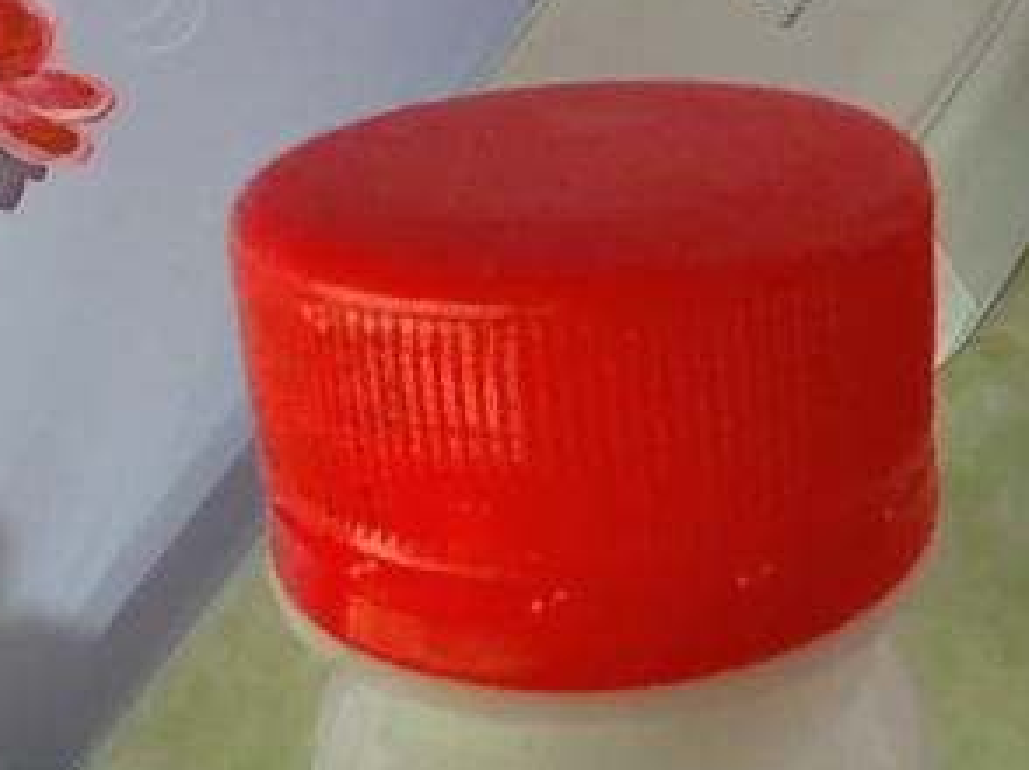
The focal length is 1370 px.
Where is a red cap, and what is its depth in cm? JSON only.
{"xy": [589, 376], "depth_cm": 6.1}
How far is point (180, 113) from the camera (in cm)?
64.2
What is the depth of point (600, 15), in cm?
59.0
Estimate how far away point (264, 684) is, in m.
0.639
